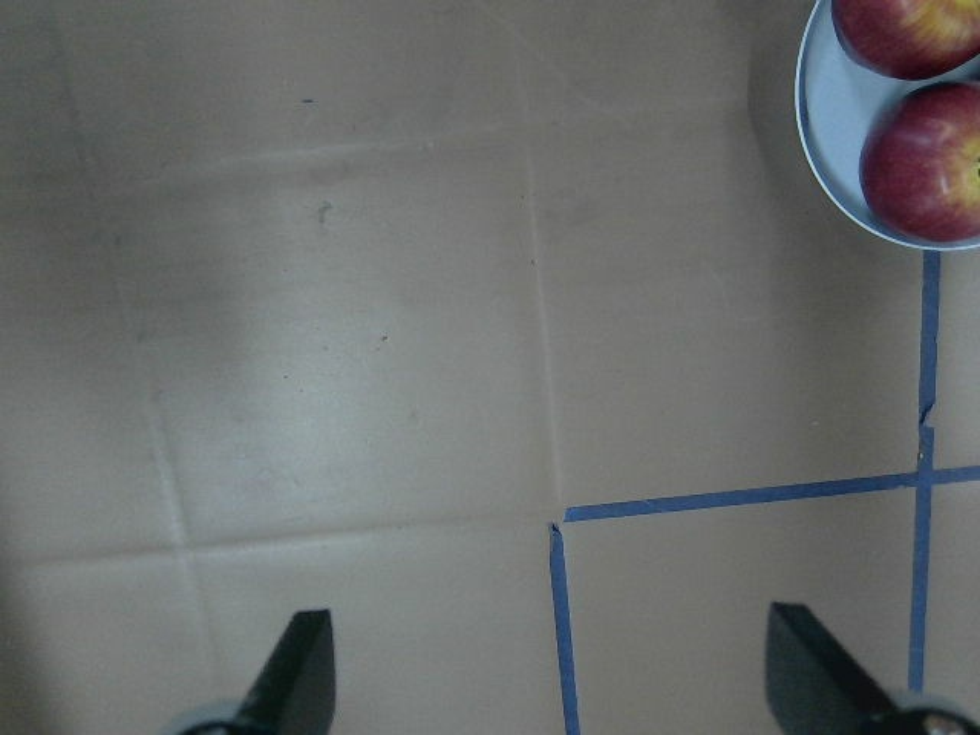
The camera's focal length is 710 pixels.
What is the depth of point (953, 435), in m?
0.45
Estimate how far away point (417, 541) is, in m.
0.47
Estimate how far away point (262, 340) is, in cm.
43.4
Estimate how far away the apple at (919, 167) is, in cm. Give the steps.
Real size ≈ 7.2 cm
Opposite edges: (919, 89), (919, 236)
Size in the image = 236 − 89 = 147 px
Depth = focal length × real size / size in the image = 710 × 7.2 / 147 = 34.8 cm
